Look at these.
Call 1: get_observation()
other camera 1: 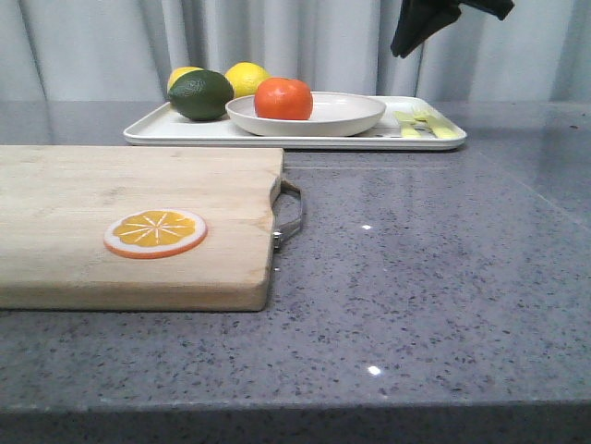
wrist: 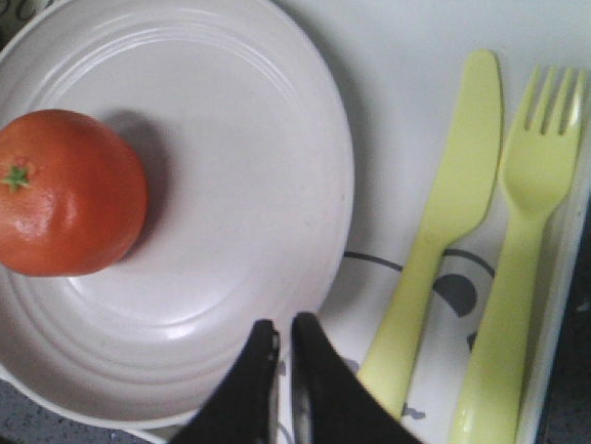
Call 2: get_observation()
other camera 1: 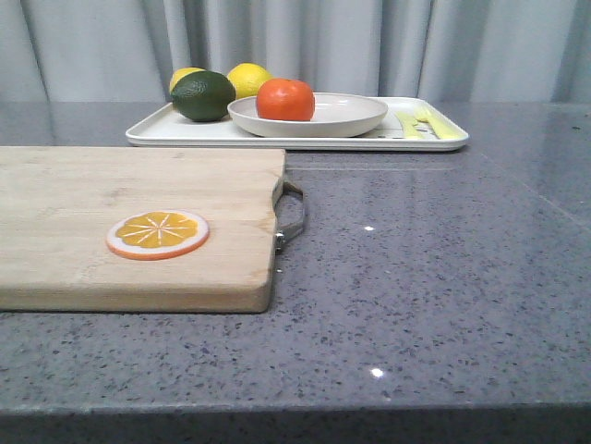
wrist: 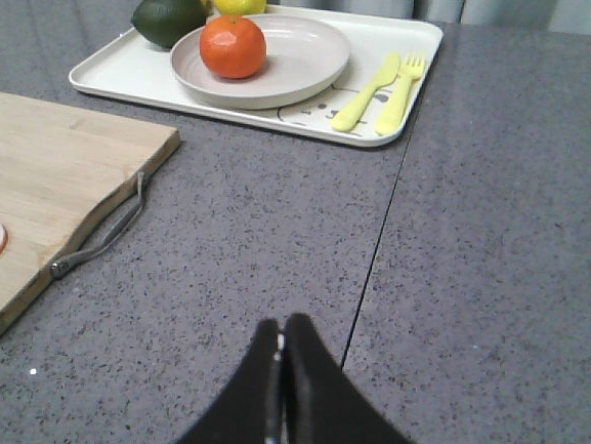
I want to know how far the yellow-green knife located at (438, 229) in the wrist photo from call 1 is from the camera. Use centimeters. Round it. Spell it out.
Twenty centimetres.
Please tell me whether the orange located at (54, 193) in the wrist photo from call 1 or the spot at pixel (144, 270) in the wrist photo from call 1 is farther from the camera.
The spot at pixel (144, 270) in the wrist photo from call 1.
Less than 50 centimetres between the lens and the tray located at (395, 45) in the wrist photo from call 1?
Yep.
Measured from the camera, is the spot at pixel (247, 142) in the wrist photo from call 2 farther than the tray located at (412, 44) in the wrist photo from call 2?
Nope.
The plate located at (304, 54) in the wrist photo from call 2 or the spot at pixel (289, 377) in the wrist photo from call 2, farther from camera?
The plate located at (304, 54) in the wrist photo from call 2.
